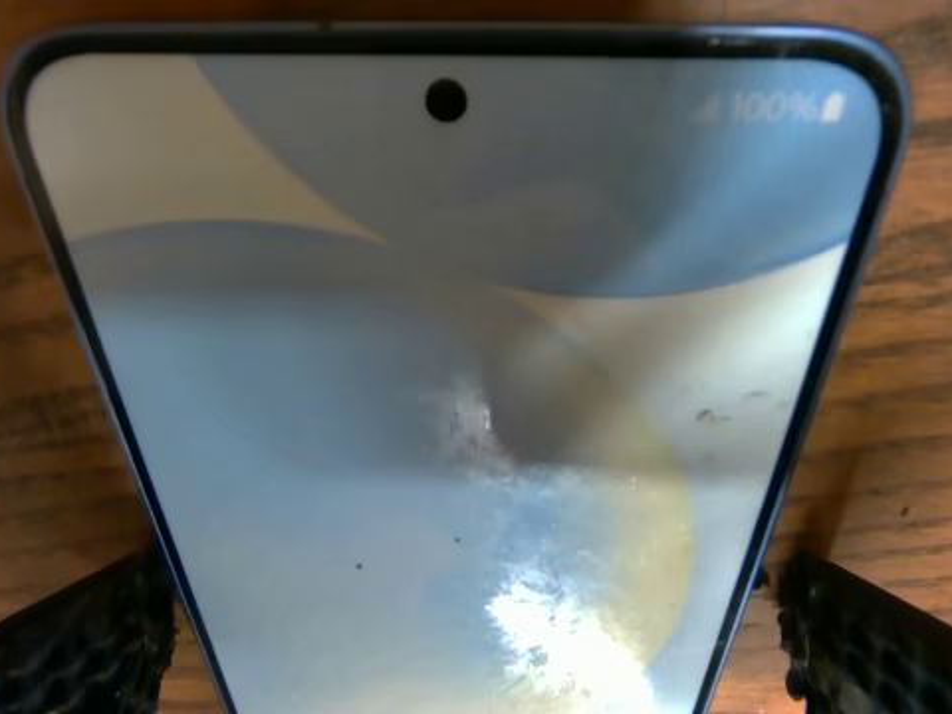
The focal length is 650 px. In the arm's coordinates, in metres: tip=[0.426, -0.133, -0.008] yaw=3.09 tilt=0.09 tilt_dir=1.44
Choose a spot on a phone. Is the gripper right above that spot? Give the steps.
Phone: pixel (457, 254)
Where the gripper would land: (477, 586)
Offset right in the picture ≈ -0.003 m
Offset up in the picture ≈ 0.054 m
Picture right, in the arm's axes = (cos(yaw), sin(yaw)) = (cos(3.09), sin(3.09)) = (-0.999, 0.052)
Picture up, in the arm's axes = (-sin(yaw), cos(yaw)) = (-0.052, -0.999)
Move = offset right × picture right + offset up × picture up = -0.003 × (-0.999, 0.052) + 0.054 × (-0.052, -0.999) = (0.000, -0.054) m
Goal = tip + move = (0.426, -0.133) + (0.000, -0.054) = (0.426, -0.187) m
Length of the move = √(0.000² + (-0.054)²) = 0.054 m
Lined up (within 0.02 m)? 0.054 ≥ 0.02, so no
